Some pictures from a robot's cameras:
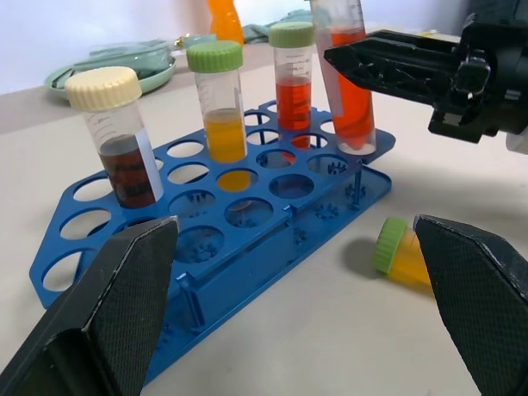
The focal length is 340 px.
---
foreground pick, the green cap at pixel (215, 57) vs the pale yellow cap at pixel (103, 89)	The pale yellow cap
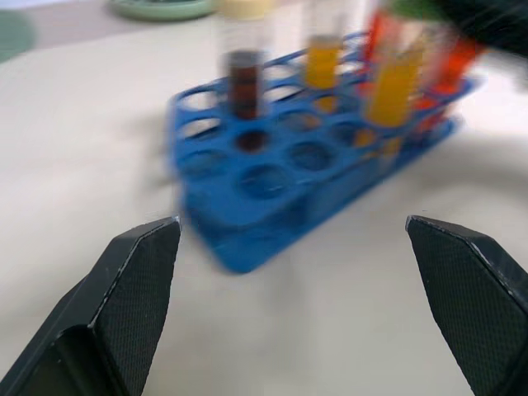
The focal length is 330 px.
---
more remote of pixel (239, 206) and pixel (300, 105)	Pixel (300, 105)
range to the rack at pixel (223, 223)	15.7 centimeters
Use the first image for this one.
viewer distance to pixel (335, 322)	17.9 centimeters
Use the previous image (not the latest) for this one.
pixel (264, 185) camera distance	21.0 centimeters
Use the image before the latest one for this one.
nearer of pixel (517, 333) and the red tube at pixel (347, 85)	Pixel (517, 333)
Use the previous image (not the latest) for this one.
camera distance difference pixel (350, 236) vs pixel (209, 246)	5.4 centimeters
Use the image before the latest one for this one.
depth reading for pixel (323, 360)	16.3 centimeters
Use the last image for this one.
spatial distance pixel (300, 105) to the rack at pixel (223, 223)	11.2 centimeters
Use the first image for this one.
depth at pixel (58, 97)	49.8 centimeters
